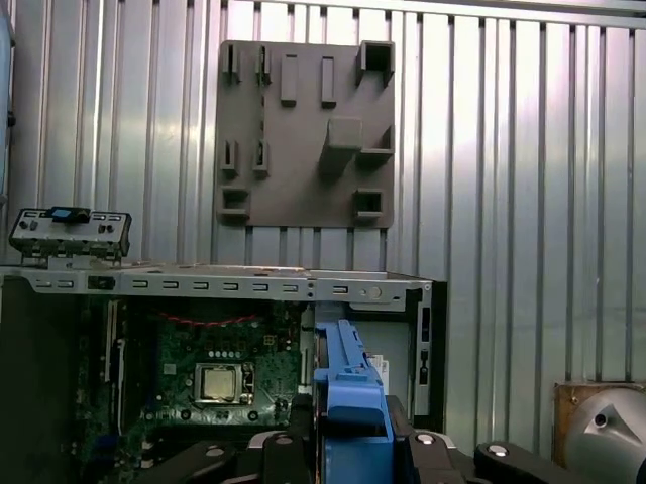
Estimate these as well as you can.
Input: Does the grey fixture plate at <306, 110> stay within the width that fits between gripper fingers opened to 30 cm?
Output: yes
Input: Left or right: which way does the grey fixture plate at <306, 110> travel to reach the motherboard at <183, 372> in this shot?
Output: left
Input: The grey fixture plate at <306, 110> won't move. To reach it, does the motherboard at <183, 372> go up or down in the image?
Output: up
